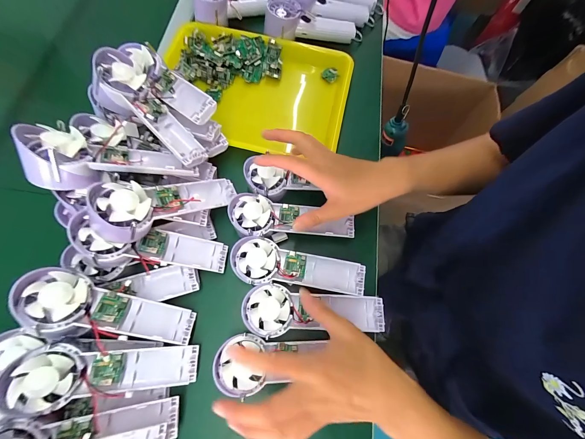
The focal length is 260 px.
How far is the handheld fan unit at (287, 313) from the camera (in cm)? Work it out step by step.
Edge pixels: (241, 312), (383, 304)
True size ≈ 17.7 cm
Size in pixels = √((383 − 241)² + (312 − 304)²) = 142 px
Depth = focal length × true size ÷ size in pixels = 260 × 17.7 ÷ 142 = 32.4 cm
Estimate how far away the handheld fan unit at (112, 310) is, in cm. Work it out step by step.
Edge pixels: (8, 298), (195, 313)
True size ≈ 21.4 cm
Size in pixels = √((195 − 8)² + (313 − 298)²) = 188 px
Depth = focal length × true size ÷ size in pixels = 260 × 21.4 ÷ 188 = 29.6 cm
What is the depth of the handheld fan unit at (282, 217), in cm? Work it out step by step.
Edge pixels: (228, 215), (354, 217)
True size ≈ 17.7 cm
Size in pixels = √((354 − 228)² + (217 − 215)²) = 126 px
Depth = focal length × true size ÷ size in pixels = 260 × 17.7 ÷ 126 = 36.5 cm
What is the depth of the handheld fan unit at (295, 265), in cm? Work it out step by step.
Edge pixels: (230, 258), (365, 272)
True size ≈ 18.3 cm
Size in pixels = √((365 − 230)² + (272 − 258)²) = 136 px
Depth = focal length × true size ÷ size in pixels = 260 × 18.3 ÷ 136 = 35.0 cm
